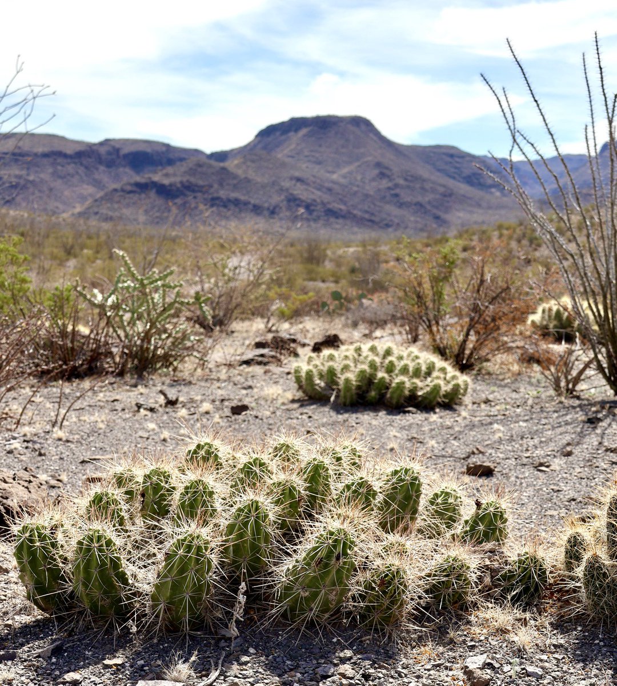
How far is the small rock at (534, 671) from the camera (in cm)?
237.7
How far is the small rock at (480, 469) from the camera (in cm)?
457.0
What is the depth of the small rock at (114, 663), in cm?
236.1
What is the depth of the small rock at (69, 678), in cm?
227.7
